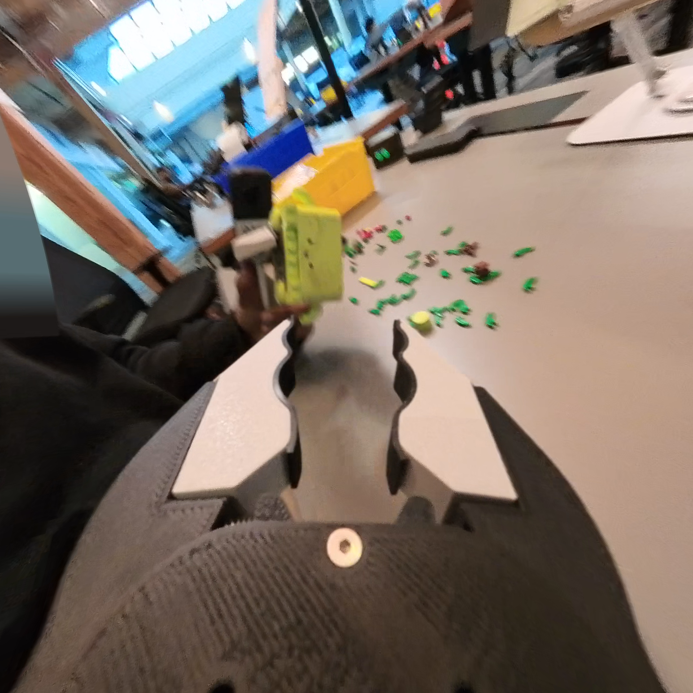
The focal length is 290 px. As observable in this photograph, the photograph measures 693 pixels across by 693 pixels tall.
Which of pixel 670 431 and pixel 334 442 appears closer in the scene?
pixel 670 431

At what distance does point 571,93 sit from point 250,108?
5.81 m

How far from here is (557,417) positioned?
0.611ft

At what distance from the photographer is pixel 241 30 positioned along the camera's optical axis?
15.937ft

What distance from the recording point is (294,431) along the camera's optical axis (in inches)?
2.98

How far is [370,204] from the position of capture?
1.966 feet

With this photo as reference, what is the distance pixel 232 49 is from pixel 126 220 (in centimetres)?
544.1

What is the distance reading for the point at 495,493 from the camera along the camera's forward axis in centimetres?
6.2

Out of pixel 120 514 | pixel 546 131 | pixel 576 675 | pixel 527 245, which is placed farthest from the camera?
pixel 546 131

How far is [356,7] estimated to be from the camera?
4.86 meters

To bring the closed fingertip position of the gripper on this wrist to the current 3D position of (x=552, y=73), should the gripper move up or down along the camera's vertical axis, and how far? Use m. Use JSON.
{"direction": "up", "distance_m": 2.216}

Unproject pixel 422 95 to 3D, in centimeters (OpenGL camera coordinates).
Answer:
(17.8, 58.6, -68.0)

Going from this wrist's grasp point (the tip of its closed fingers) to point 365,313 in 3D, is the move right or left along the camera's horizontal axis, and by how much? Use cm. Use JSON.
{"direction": "right", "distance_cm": 2.4}

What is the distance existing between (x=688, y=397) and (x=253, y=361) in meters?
0.23

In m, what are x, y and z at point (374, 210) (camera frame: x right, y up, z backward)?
(0.055, 0.264, -0.567)

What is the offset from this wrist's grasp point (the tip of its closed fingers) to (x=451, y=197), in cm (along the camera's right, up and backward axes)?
(16.4, 21.8, -30.0)

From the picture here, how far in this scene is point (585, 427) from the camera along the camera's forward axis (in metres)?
0.18

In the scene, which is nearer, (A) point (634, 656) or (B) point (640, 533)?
(A) point (634, 656)

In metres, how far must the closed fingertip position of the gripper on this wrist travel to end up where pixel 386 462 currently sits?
0.13

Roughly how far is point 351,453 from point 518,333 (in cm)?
16.9

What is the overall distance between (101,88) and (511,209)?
23.406 ft

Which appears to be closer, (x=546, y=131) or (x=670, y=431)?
(x=670, y=431)

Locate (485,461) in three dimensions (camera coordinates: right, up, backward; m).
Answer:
(0.033, -0.027, -0.069)

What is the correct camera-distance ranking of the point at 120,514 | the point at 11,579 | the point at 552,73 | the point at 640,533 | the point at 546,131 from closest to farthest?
the point at 120,514, the point at 640,533, the point at 11,579, the point at 546,131, the point at 552,73

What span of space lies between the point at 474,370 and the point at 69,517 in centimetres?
30.9

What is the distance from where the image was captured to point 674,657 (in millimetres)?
113

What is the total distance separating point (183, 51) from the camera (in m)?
4.77
